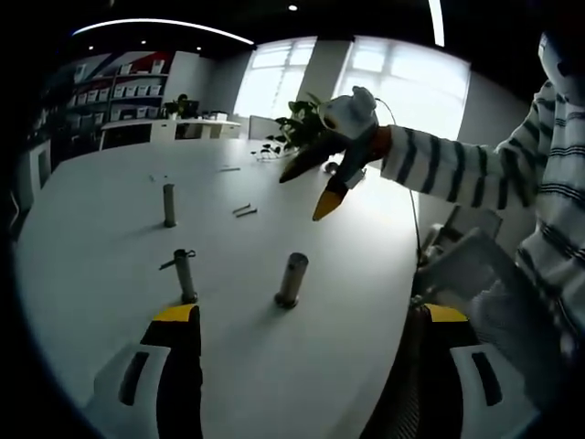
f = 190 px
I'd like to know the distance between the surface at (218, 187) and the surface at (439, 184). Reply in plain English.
About 45.5 centimetres, straight-line.
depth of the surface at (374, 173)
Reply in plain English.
It's roughly 147.0 centimetres from the lens.
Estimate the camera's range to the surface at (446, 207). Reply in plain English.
Depth: 192.0 centimetres.
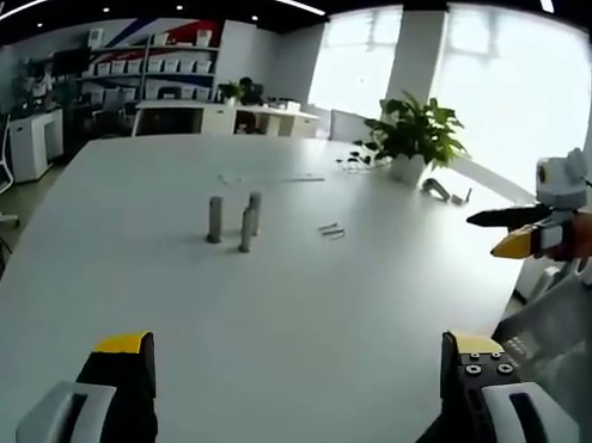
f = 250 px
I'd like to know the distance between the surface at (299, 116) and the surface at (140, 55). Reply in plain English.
About 349.9 centimetres, straight-line.
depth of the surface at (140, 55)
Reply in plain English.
It's roughly 337.8 centimetres from the lens.
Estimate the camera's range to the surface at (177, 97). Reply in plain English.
Depth: 405.5 centimetres.
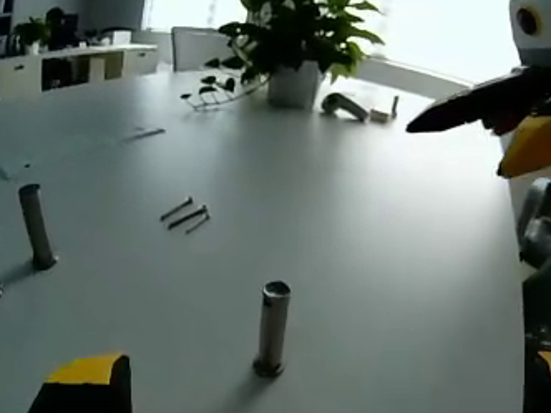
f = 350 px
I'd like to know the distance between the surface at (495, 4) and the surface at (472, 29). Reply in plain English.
About 26.0 centimetres, straight-line.
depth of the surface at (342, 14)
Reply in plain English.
It's roughly 79.5 centimetres from the lens.
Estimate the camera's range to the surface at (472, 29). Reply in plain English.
Depth: 188.7 centimetres.
